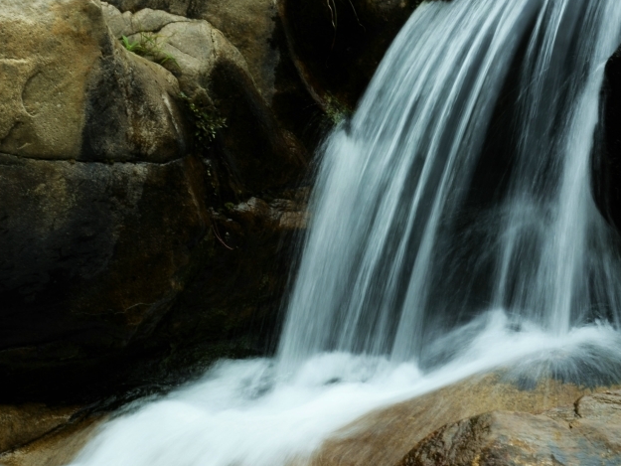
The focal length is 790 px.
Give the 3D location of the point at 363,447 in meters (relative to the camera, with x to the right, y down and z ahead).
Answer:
(0.27, 1.10, 4.07)

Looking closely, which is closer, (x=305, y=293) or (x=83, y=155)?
(x=83, y=155)

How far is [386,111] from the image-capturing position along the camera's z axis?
6.26 metres

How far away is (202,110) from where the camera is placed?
5.54 m

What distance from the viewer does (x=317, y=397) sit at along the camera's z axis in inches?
197

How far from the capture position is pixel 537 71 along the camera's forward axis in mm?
5565

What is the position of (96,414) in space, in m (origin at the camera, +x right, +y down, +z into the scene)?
(-1.40, 1.20, 5.05)

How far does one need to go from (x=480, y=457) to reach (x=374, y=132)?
3704 mm

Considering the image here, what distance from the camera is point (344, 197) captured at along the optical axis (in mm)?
6050

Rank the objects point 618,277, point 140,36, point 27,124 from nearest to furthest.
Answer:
point 27,124, point 618,277, point 140,36

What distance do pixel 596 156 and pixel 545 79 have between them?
679mm

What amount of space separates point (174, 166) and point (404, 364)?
6.56 ft

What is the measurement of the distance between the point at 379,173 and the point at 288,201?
71cm

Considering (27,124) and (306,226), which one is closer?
(27,124)

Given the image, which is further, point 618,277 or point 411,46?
point 411,46

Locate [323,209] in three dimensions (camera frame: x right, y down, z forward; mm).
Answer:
(94, -182, 6064)

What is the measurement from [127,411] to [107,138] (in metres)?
1.78

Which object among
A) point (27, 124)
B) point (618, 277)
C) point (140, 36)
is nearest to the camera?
point (27, 124)

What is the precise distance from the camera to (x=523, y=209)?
545 cm

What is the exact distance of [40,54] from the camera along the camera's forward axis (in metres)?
4.38

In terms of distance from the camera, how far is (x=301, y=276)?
5.89 m

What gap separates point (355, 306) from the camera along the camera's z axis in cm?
561

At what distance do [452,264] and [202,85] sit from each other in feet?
7.13
